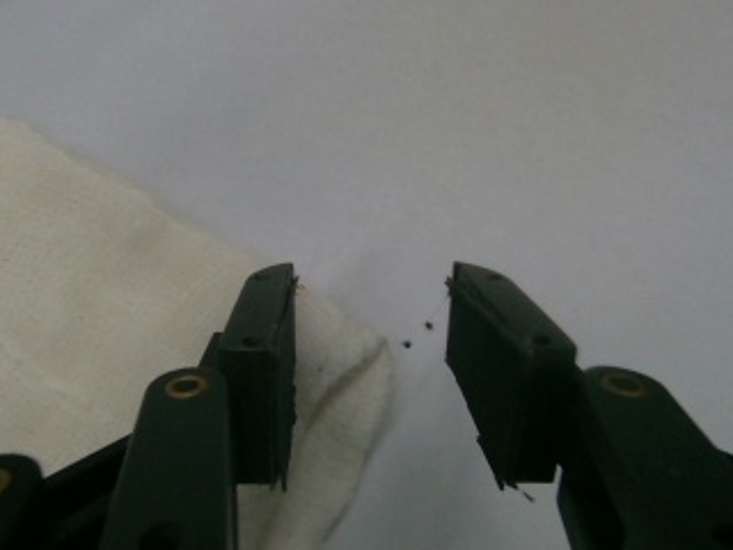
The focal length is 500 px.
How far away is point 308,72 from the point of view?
17.0cm

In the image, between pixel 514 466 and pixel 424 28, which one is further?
pixel 424 28

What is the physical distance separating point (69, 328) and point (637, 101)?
19.7 centimetres

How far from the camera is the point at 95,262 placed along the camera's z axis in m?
0.129

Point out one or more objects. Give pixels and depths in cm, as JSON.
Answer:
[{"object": "folded white cloth", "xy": [8, 333], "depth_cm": 12.0}]

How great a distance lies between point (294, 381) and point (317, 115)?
0.314 feet

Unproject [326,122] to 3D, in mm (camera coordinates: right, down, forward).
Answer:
(-13, -50, 162)

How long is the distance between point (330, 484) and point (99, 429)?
53mm

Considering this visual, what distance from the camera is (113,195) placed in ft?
0.458

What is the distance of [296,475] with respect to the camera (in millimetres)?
113

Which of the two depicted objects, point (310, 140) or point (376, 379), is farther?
point (310, 140)

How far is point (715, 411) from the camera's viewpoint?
0.455 feet

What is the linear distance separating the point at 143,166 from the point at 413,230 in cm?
8.5

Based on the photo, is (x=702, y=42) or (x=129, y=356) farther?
(x=702, y=42)

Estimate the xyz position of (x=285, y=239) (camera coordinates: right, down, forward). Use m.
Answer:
(-0.024, -0.010, 0.143)

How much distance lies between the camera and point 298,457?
112mm

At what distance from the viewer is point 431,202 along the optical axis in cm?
15.4

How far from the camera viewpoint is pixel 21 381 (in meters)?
0.116
